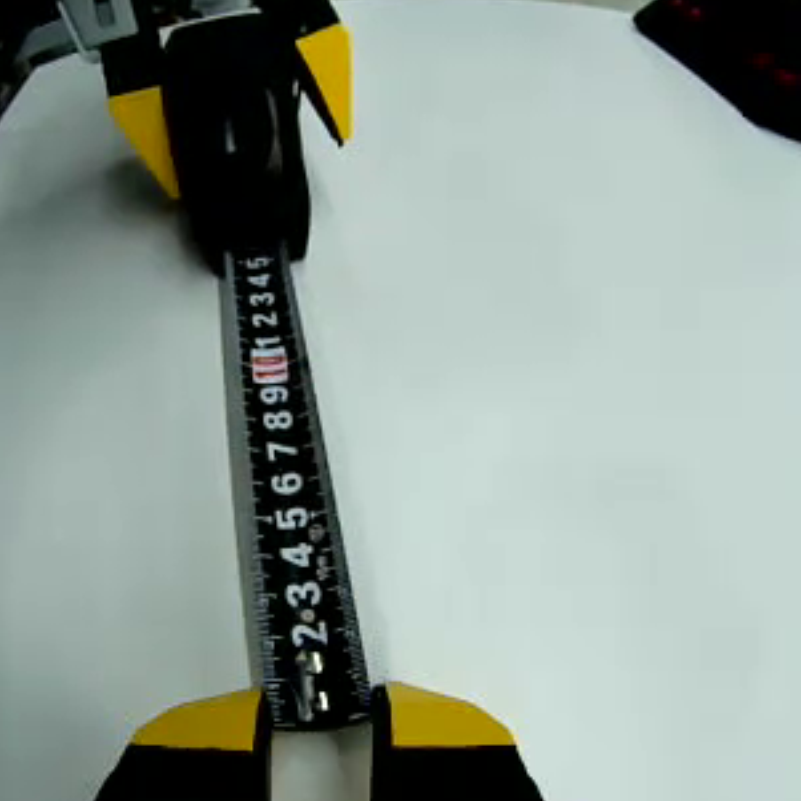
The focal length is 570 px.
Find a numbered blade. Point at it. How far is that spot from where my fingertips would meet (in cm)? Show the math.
Where the fingertips would meet: pixel (339, 670), depth ≈ 12.5 cm
Numbered blade: pixel (283, 493), depth ≈ 14.7 cm
Forward = object depth - fingertip depth = 14.7 - 12.5 = 2.2 cm
Right of the fingertips ≈ -1.4 cm
Down from the fingertips ≈ -4.1 cm
Straight-line distance = √(forward² + right² + down²) = √(2.2² + (-1.4)² + (-4.1)²) = 4.9 cm
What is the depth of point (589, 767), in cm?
10.9
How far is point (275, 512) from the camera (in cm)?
14.4
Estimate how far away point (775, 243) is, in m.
0.21
